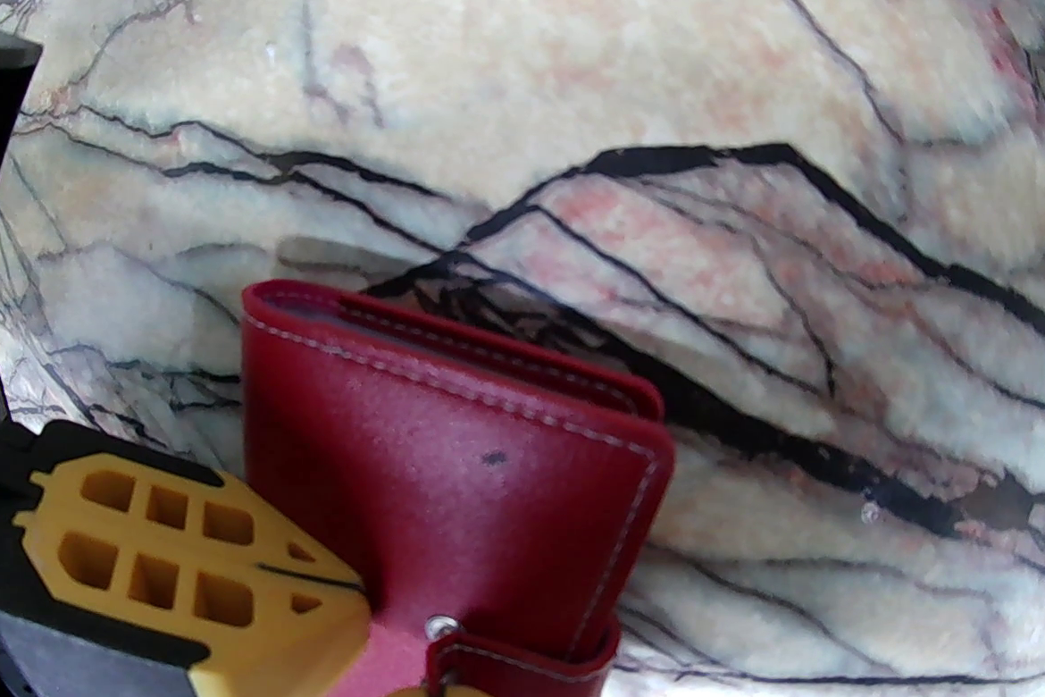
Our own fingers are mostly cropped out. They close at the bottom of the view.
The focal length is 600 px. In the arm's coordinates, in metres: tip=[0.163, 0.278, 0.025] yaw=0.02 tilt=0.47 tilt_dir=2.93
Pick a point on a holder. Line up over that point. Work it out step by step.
Holder: at (460, 462)
Where the gripper would land: (465, 650)
Error right in the image ~ -0.004 m
Error up in the image ~ 0.033 m
Image right, in the arm's axes = (cos(yaw), sin(yaw)) = (cos(0.02), sin(0.02)) = (1.000, 0.020)
Image up, in the arm's axes = (-sin(yaw), cos(yaw)) = (-0.020, 1.000)
Move = error right * image right + error up * image up = -0.004 * (1.000, 0.020) + 0.033 * (-0.020, 1.000) = (-0.005, 0.033) m
Target = tip + move = (0.163, 0.278) + (-0.005, 0.033) = (0.158, 0.311) m
Distance to move = sqrt((-0.005)**2 + 0.033**2) = 0.033 m
Already lined up (within 0.02 m)? 0.033 >= 0.02, so no
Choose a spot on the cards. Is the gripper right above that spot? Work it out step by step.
Cards: at (326, 312)
Where the gripper would land: (465, 650)
Error right in the image ~ -0.033 m
Error up in the image ~ 0.051 m
Image right, in the arm's axes = (cos(yaw), sin(yaw)) = (cos(0.02), sin(0.02)) = (1.000, 0.020)
Image up, in the arm's axes = (-sin(yaw), cos(yaw)) = (-0.020, 1.000)
Move = error right * image right + error up * image up = -0.033 * (1.000, 0.020) + 0.051 * (-0.020, 1.000) = (-0.034, 0.050) m
Target = tip + move = (0.163, 0.278) + (-0.034, 0.050) = (0.129, 0.328) m
Distance to move = sqrt((-0.034)**2 + 0.050**2) = 0.060 m
Lined up (within 0.02 m)? 0.060 >= 0.02, so no
